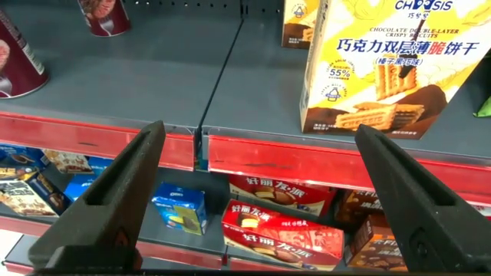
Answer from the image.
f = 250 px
<question>If the image were flipped horizontally, which would be further left, the blue pack at 178,200 or the red pack at 294,241?
A) the red pack
B) the blue pack</question>
<answer>A</answer>
<question>After a horizontal flip of the picture, which one should I tell a viewer is the leftmost, the blue pack at 178,200 or the red pack at 294,241?
A) the red pack
B) the blue pack</question>
<answer>A</answer>
